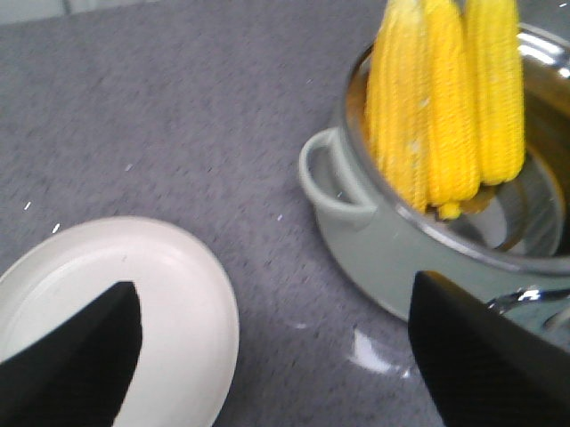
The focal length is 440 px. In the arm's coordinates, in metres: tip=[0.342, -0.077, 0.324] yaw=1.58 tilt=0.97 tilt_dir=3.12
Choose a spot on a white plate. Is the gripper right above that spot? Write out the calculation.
White plate: at (183, 377)
Going straight down, the gripper lands at: (246, 426)
Error right in the picture ~ -0.048 m
Error up in the picture ~ 0.031 m
Picture right, in the arm's axes = (cos(yaw), sin(yaw)) = (cos(1.58), sin(1.58)) = (-0.009, 1.000)
Picture up, in the arm's axes = (-sin(yaw), cos(yaw)) = (-1.000, -0.009)
Move = error right * picture right + error up * picture up = -0.048 * (-0.009, 1.000) + 0.031 * (-1.000, -0.009) = (-0.031, -0.048) m
Target = tip + move = (0.342, -0.077) + (-0.031, -0.048) = (0.311, -0.125) m
Length of the move = sqrt((-0.031)**2 + (-0.048)**2) = 0.057 m
Lined up (within 0.02 m)? 0.057 >= 0.02, so no
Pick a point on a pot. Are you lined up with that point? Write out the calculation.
Pot: at (487, 261)
Going straight down, the gripper lands at: (246, 426)
Error right in the picture ~ 0.137 m
Error up in the picture ~ 0.074 m
Picture right, in the arm's axes = (cos(yaw), sin(yaw)) = (cos(1.58), sin(1.58)) = (-0.009, 1.000)
Picture up, in the arm's axes = (-sin(yaw), cos(yaw)) = (-1.000, -0.009)
Move = error right * picture right + error up * picture up = 0.137 * (-0.009, 1.000) + 0.074 * (-1.000, -0.009) = (-0.075, 0.136) m
Target = tip + move = (0.342, -0.077) + (-0.075, 0.136) = (0.267, 0.059) m
Length of the move = sqrt((-0.075)**2 + 0.136**2) = 0.155 m
Lined up (within 0.02 m)? 0.155 >= 0.02, so no
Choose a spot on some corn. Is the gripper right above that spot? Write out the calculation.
Corn: at (492, 20)
Going straight down, the gripper lands at: (246, 426)
Error right in the picture ~ 0.177 m
Error up in the picture ~ 0.264 m
Picture right, in the arm's axes = (cos(yaw), sin(yaw)) = (cos(1.58), sin(1.58)) = (-0.009, 1.000)
Picture up, in the arm's axes = (-sin(yaw), cos(yaw)) = (-1.000, -0.009)
Move = error right * picture right + error up * picture up = 0.177 * (-0.009, 1.000) + 0.264 * (-1.000, -0.009) = (-0.266, 0.175) m
Target = tip + move = (0.342, -0.077) + (-0.266, 0.175) = (0.076, 0.098) m
Length of the move = sqrt((-0.266)**2 + 0.175**2) = 0.318 m
Lined up (within 0.02 m)? 0.318 >= 0.02, so no
